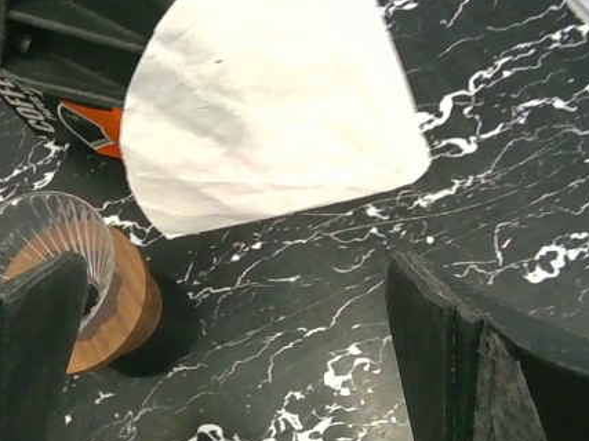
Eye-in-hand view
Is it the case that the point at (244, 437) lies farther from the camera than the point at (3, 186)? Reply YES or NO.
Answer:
NO
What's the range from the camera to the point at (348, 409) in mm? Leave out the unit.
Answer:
442
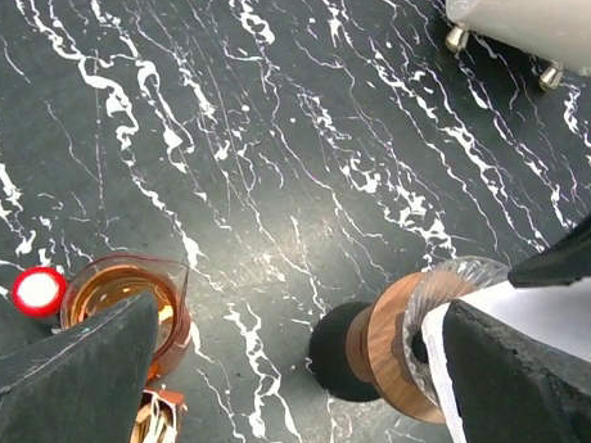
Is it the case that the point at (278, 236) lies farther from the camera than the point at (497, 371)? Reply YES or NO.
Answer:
YES
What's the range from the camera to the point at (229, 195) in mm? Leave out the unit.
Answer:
478
